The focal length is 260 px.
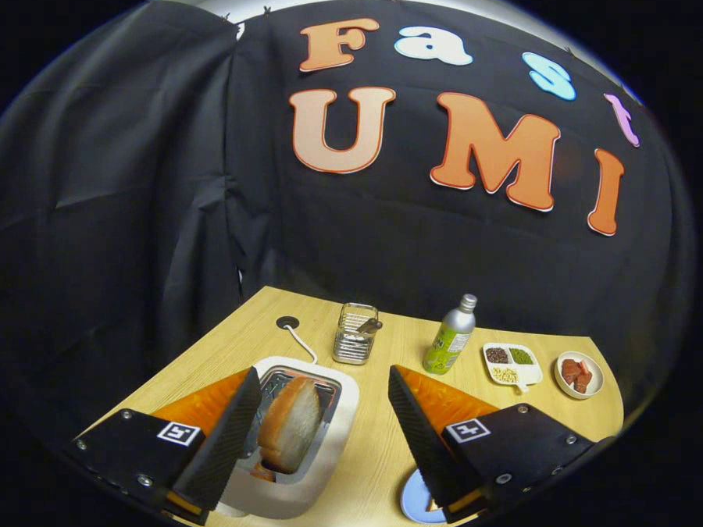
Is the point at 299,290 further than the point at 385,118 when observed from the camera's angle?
Yes

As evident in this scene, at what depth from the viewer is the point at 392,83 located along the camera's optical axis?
0.528 meters

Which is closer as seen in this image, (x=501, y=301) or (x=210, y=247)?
(x=501, y=301)

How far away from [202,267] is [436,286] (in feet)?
2.395

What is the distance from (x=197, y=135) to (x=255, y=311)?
2.055ft

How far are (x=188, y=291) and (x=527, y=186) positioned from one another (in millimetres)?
1037

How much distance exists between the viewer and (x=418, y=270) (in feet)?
2.341

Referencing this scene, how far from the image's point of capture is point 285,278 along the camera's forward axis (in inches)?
36.27

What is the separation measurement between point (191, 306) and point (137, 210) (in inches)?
15.55

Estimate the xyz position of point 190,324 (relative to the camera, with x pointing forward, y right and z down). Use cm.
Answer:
(69.9, -52.2, 23.1)

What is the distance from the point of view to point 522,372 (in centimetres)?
42.8

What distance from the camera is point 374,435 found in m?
0.299

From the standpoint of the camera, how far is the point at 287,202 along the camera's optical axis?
31.09 inches

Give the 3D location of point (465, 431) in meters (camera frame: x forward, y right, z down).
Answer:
(0.064, 0.042, 0.066)

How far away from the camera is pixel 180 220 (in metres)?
0.617

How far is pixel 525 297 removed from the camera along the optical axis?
630mm

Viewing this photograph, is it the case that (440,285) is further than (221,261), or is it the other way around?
(221,261)
